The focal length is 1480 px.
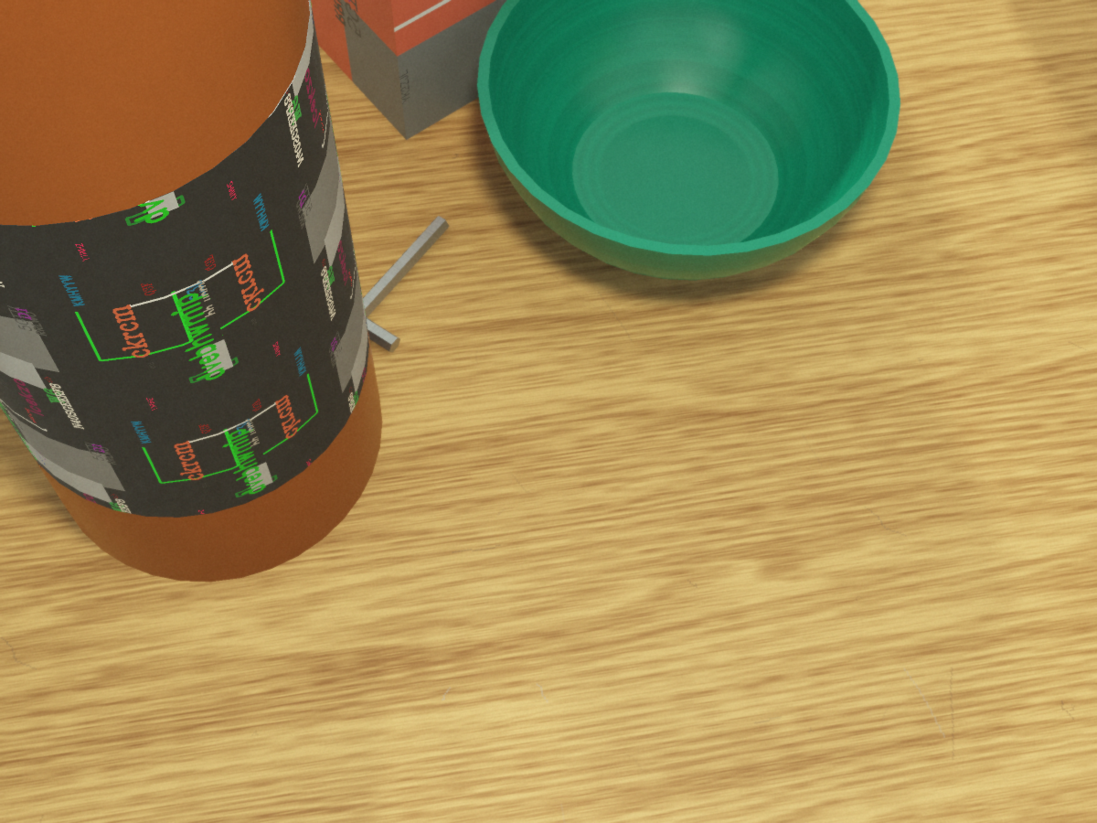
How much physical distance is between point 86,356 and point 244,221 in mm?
42

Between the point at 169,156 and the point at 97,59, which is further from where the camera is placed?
the point at 169,156

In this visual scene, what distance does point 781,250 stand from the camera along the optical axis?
0.382 meters

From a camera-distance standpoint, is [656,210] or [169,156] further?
[656,210]

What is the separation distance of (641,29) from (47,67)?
0.262m

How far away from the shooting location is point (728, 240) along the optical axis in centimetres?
42.6

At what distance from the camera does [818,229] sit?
0.382 meters

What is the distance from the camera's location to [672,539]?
38.6 cm

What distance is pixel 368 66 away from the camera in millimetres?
437

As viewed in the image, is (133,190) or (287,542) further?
(287,542)

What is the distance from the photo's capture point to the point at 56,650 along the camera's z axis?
0.369 meters

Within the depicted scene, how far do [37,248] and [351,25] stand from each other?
20.3cm

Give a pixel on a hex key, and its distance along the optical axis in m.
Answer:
(396,277), 0.419 m

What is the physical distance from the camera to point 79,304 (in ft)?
0.863

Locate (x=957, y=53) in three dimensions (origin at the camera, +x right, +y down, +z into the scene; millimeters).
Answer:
(129, -113, 467)

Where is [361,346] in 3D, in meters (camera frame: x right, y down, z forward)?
(-0.044, -0.015, 0.351)

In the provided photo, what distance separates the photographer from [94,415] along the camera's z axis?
300 millimetres

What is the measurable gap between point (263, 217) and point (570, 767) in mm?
160
